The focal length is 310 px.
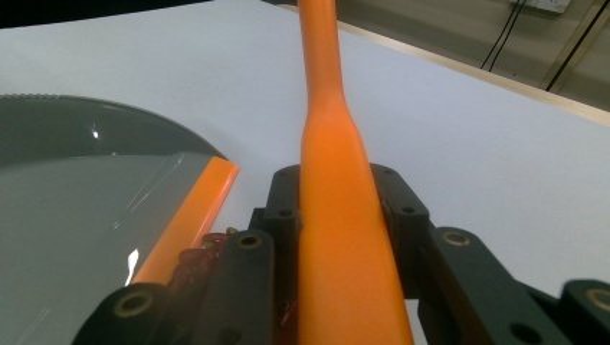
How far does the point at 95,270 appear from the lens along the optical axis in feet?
0.41

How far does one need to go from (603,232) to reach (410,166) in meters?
0.11

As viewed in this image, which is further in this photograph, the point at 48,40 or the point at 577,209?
the point at 48,40

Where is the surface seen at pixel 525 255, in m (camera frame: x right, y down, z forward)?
(0.114, 0.043, 0.160)

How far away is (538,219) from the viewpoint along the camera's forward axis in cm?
18.1

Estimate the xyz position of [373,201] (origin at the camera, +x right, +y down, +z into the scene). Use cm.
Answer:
(1.9, 0.8, 8.7)

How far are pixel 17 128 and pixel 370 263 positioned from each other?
23.0 cm

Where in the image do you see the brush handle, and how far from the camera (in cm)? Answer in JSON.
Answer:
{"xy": [338, 216], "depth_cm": 8.3}

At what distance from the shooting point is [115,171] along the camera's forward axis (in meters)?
0.18

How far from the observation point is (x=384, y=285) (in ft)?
0.22

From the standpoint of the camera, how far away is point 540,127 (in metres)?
0.27

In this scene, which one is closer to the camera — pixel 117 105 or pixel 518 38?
pixel 117 105

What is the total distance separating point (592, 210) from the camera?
0.627ft

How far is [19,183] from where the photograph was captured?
167 millimetres

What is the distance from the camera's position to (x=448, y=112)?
0.880ft

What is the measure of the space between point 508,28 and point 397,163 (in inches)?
49.28

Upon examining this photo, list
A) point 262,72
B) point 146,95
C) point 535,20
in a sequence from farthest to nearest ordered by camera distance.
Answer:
point 535,20 > point 262,72 > point 146,95

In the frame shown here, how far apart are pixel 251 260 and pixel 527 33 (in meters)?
1.41
